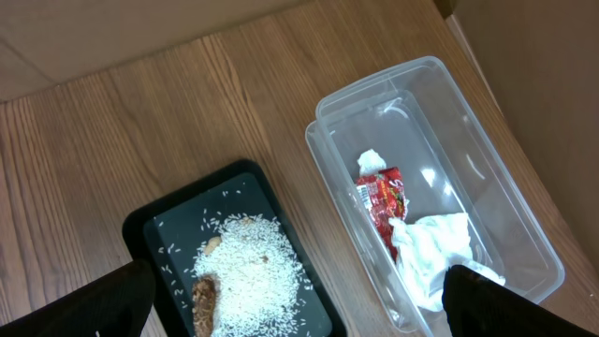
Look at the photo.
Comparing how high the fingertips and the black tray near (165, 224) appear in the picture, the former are lower.
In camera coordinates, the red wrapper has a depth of 40.9 cm.
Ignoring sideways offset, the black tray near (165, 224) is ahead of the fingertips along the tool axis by 25.6 cm.
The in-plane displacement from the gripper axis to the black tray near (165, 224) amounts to 17.9 cm to the left and 16.9 cm down.
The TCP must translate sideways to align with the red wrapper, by 10.6 cm to the right.
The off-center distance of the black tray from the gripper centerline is 17.9 cm to the left.
